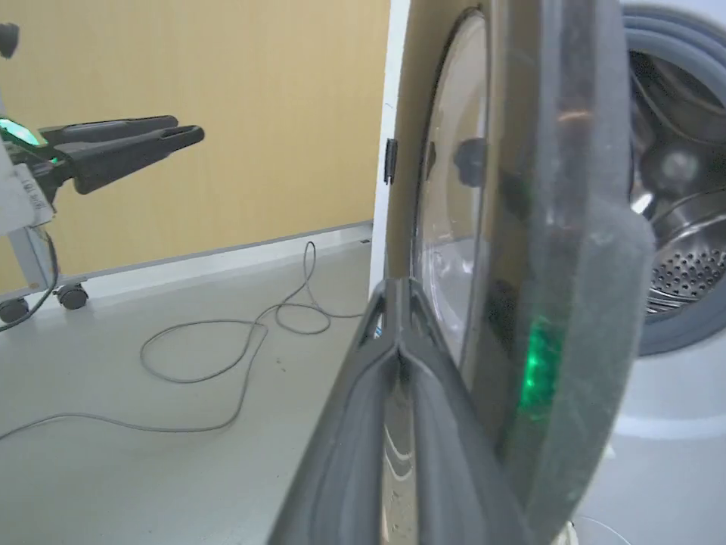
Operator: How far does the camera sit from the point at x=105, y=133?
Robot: About 250 mm.
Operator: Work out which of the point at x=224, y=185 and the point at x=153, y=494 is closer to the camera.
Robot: The point at x=153, y=494.
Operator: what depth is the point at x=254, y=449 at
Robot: About 647 mm.
